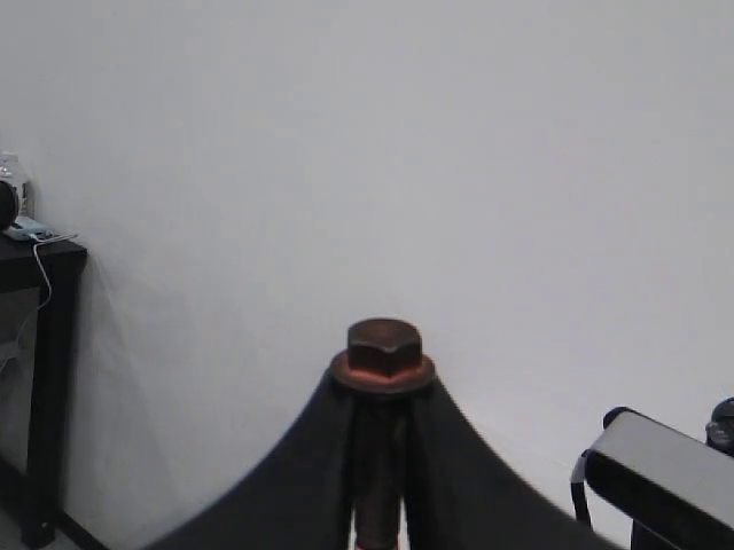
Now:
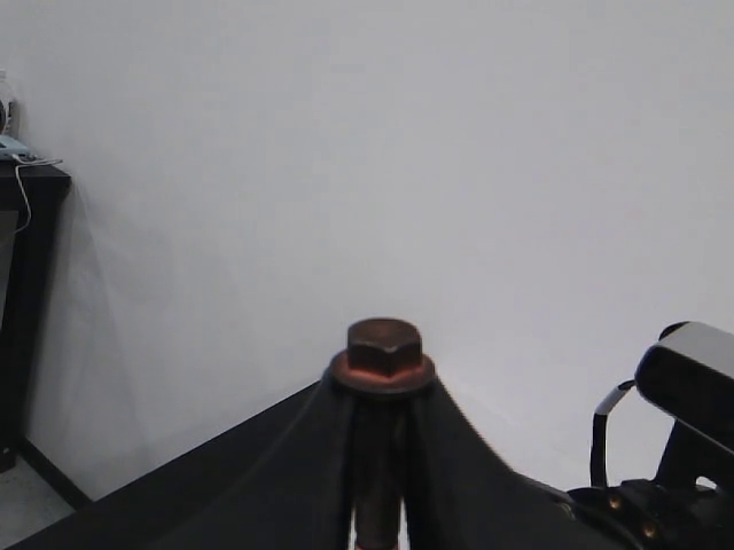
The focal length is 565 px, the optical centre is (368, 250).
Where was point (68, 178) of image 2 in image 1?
[84, 250]
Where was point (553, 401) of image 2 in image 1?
[577, 426]
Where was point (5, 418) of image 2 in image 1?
[41, 493]
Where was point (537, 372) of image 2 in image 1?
[557, 398]
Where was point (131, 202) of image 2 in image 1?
[145, 267]
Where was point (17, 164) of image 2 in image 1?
[35, 243]
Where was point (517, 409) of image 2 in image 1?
[543, 437]
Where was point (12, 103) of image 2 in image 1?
[26, 184]
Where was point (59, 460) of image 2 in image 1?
[97, 529]
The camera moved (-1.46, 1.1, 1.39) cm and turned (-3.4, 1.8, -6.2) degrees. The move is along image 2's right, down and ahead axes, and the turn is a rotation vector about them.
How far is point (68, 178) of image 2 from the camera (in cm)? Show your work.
Match in image 1: (84, 250)
Lens distortion: small
Corrected for the turn = (84, 250) rotated by (3.4, -1.8, 6.2) degrees = (64, 184)
Parallax in y = 184 - 178 = 6 px, too small to triangulate
Depth ≈ 105.8 cm
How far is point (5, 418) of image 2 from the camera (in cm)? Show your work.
Match in image 1: (41, 493)
Lens distortion: small
Corrected for the turn = (41, 493) rotated by (3.4, -1.8, 6.2) degrees = (2, 421)
Parallax in x = 2 - 5 = -3 px, too small to triangulate
Depth ≈ 124.4 cm
